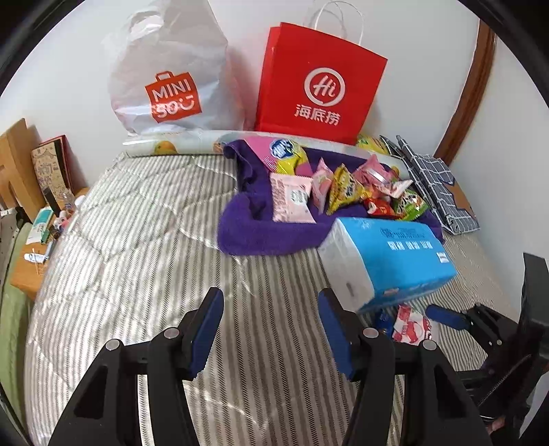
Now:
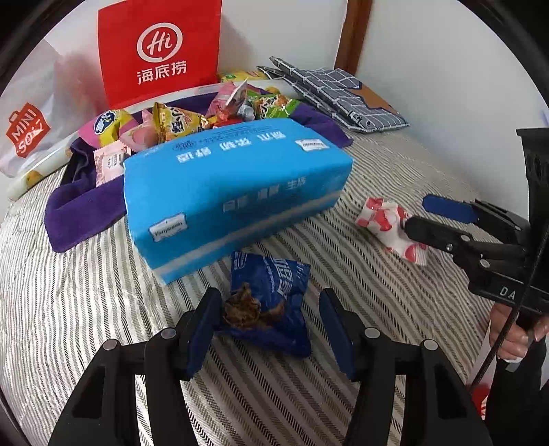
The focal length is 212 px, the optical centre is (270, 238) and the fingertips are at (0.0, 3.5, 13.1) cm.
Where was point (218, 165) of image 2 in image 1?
[410, 260]
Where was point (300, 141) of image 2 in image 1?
[438, 253]
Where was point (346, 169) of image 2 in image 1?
[452, 277]
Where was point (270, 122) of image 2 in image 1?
[423, 230]
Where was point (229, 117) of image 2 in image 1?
[378, 195]
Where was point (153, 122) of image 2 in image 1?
[332, 177]
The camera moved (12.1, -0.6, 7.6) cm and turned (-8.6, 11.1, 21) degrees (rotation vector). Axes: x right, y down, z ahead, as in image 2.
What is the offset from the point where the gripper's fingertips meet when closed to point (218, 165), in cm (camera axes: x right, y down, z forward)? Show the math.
Same point in image 1: (410, 260)
Lens distortion: too large to triangulate
Depth ≈ 11.3 cm
Right of the camera ≈ -3.0 cm
Down from the camera ≈ -4.2 cm
Offset = (right, down, depth) - fingertips = (-3.0, -4.2, 11.3) - (0.0, 3.5, 13.1) = (-3.0, -7.7, -1.8) cm
Between the fingers? no
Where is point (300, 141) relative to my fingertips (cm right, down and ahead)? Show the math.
Same point in image 1: (438, 253)
Lens distortion: too large to triangulate
Depth ≈ 14.0 cm
Right of the camera ≈ 2.2 cm
Down from the camera ≈ -7.0 cm
Offset = (right, down, depth) - fingertips = (2.2, -7.0, 14.0) - (0.0, 3.5, 13.1) = (2.2, -10.5, 0.9) cm
Between the fingers? no
